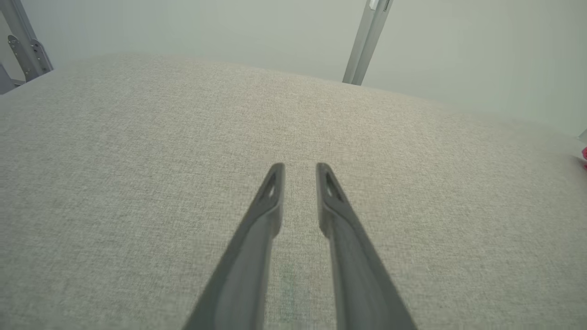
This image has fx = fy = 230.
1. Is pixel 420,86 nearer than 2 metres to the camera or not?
yes
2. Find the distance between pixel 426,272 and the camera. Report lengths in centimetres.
about 15.7 centimetres
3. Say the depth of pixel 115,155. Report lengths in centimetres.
about 18.3 centimetres
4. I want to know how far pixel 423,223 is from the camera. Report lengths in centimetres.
about 18.5 centimetres
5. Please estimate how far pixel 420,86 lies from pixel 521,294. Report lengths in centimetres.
about 70.8 centimetres
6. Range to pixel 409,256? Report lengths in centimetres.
about 16.2 centimetres
